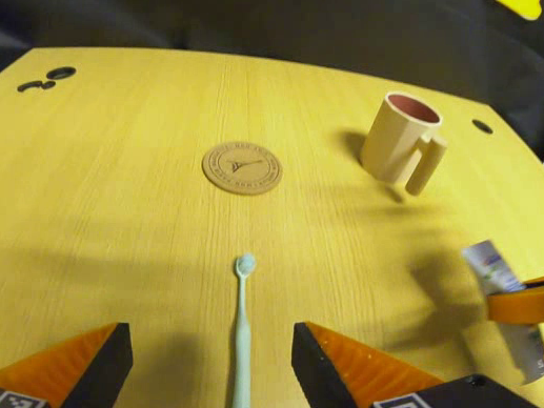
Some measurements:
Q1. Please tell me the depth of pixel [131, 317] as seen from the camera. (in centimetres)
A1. 21.4 cm.

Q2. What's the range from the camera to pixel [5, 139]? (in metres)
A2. 0.303 m.

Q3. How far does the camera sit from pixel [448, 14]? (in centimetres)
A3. 49.8 cm.

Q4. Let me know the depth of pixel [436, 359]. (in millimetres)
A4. 240 mm.

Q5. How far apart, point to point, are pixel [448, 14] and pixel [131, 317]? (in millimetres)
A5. 741 mm.

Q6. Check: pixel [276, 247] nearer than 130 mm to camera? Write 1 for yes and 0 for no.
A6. 0

